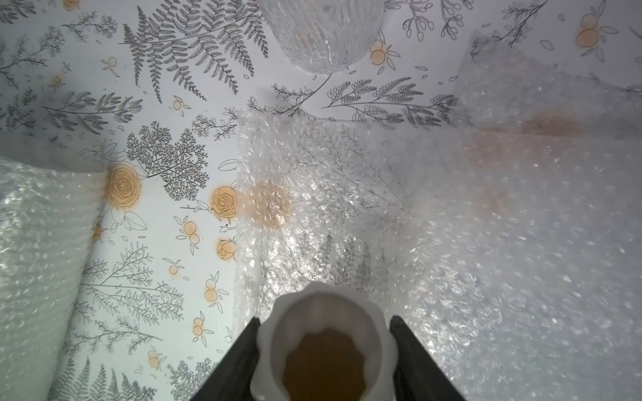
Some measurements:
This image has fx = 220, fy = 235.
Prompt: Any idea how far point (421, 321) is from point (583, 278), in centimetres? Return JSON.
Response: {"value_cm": 11.9}

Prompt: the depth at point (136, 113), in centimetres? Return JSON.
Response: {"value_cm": 20.6}

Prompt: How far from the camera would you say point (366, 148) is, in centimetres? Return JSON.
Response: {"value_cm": 17.9}

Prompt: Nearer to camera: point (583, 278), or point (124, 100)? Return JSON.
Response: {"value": "point (583, 278)"}

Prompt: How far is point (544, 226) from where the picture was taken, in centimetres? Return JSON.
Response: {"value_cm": 16.5}

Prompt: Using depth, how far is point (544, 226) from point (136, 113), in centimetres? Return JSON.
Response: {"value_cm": 34.9}

